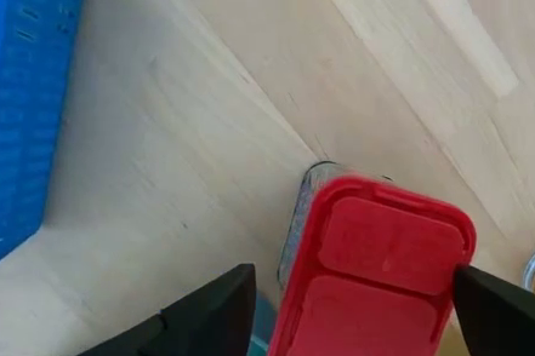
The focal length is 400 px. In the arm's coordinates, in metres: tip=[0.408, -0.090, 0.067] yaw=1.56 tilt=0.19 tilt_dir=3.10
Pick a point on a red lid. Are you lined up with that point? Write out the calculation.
Red lid: pixel (387, 242)
Going straight down, the gripper lands at: (360, 284)
Gap right in the picture ≈ 0.007 m
Gap up in the picture ≈ 0.011 m
Picture right, in the arm's axes = (cos(yaw), sin(yaw)) = (cos(1.56), sin(1.56)) = (0.011, 1.000)
Picture up, in the arm's axes = (-sin(yaw), cos(yaw)) = (-1.000, 0.011)
Move = gap right * picture right + gap up * picture up = 0.007 * (0.011, 1.000) + 0.011 * (-1.000, 0.011) = (-0.011, 0.007) m
Goal = tip + move = (0.408, -0.090) + (-0.011, 0.007) = (0.397, -0.083) m
Length of the move = sqrt((-0.011)^2 + 0.007^2) = 0.013 m
Lined up (within 0.02 m)? 0.013 < 0.02, so yes
